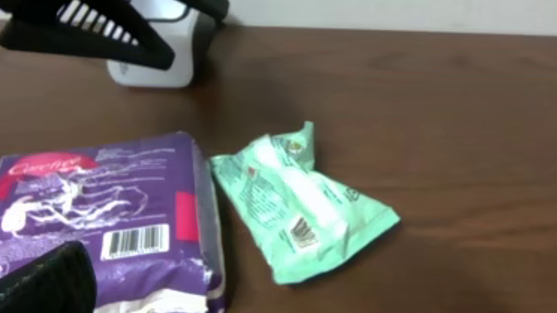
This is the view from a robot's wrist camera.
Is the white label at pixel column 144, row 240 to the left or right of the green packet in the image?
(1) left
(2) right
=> 1
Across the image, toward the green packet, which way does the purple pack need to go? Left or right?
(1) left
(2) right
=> 2
